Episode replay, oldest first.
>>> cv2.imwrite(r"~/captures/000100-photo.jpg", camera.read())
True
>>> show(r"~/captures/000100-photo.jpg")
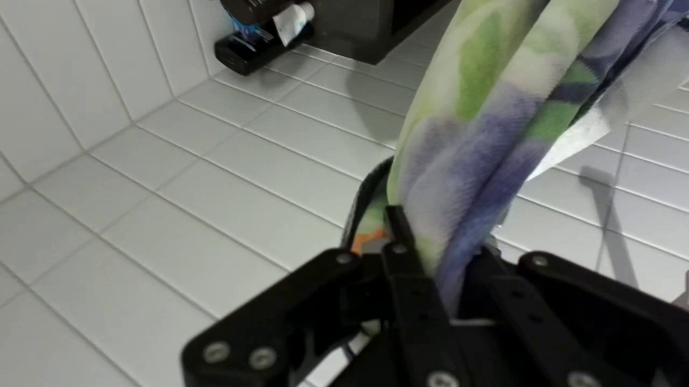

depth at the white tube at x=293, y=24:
0.628 m
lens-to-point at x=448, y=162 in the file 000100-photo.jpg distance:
0.136 m
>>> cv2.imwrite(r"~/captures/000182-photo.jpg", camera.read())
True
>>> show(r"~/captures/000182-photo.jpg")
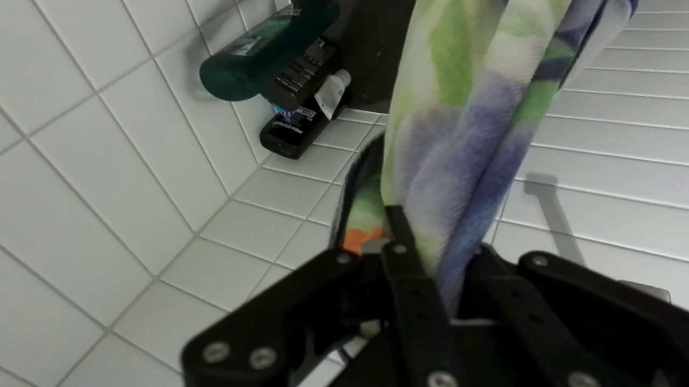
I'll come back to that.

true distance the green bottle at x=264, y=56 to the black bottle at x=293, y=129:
0.143 m
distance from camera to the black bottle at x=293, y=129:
0.576 m
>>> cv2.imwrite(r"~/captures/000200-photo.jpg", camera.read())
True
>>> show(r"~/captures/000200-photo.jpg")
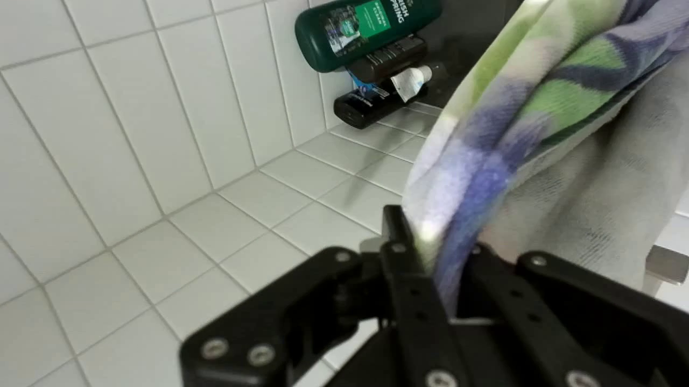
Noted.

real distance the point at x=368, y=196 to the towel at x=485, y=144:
0.402 m
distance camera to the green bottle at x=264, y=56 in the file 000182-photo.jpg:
0.449 m
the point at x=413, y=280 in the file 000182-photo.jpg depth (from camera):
0.103 m
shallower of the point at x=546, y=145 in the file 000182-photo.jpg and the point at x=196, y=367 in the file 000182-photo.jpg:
the point at x=196, y=367 in the file 000182-photo.jpg
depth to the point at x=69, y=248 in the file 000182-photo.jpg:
0.387 m
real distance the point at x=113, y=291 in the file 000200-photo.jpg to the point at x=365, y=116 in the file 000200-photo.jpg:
0.422 m
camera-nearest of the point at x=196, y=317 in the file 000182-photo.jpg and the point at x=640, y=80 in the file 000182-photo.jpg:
the point at x=196, y=317 in the file 000182-photo.jpg
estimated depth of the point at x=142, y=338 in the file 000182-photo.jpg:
0.436 m
